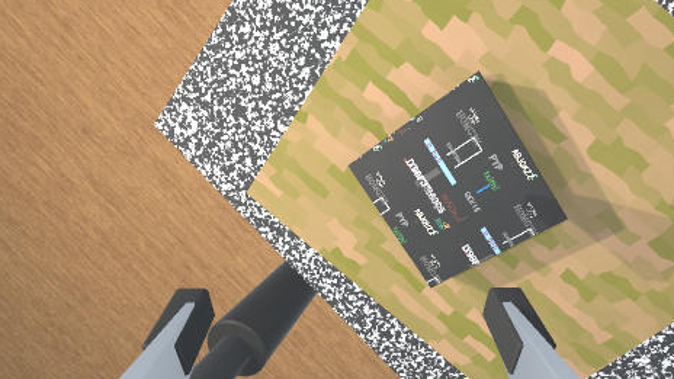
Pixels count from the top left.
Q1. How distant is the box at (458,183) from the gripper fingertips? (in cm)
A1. 25.2

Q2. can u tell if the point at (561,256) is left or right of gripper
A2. right

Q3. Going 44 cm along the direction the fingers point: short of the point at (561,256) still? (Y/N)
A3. N

